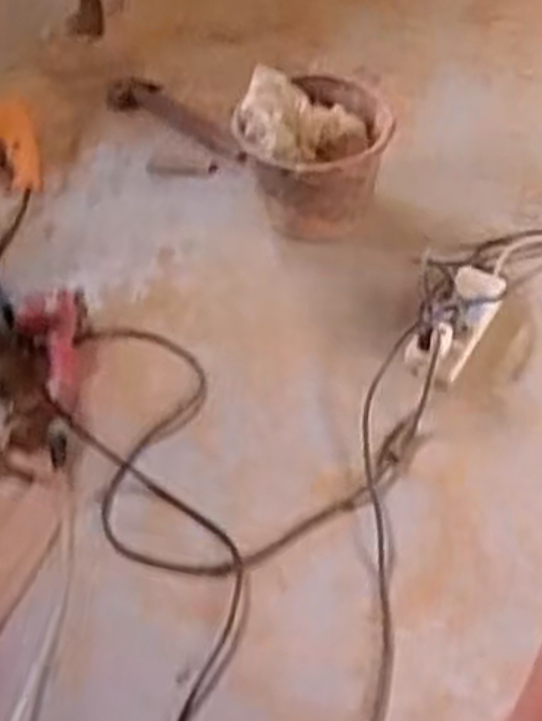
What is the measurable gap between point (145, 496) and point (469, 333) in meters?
0.49

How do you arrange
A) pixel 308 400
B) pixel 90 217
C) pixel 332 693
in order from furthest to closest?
pixel 90 217, pixel 308 400, pixel 332 693

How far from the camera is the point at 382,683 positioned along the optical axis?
124.2 cm

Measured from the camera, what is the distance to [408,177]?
170.5 centimetres

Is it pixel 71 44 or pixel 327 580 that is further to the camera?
pixel 71 44

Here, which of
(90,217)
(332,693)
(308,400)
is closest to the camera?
(332,693)

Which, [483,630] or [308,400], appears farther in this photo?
[308,400]

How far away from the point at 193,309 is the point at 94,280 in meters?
0.19

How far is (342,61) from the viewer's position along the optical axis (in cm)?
192.8

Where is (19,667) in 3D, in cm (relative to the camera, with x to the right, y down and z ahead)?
(-27.9, 34.2, 126.9)

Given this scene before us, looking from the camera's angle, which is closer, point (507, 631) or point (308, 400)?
point (507, 631)

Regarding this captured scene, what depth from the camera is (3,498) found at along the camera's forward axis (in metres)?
1.40

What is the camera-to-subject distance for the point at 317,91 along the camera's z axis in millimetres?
1576

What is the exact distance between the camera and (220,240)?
63.73 inches

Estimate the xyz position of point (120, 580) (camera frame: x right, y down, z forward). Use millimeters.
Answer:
(-177, 260, 1329)

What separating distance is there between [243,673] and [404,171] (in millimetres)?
835

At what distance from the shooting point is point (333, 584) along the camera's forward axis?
4.310ft

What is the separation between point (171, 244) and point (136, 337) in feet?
0.61

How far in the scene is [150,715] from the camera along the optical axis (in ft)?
4.09

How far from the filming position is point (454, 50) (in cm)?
185.6

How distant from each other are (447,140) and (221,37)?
1.579 feet

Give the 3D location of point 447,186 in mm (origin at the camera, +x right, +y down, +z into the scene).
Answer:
(285, -283, 1714)

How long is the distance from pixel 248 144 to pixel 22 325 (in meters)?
0.41
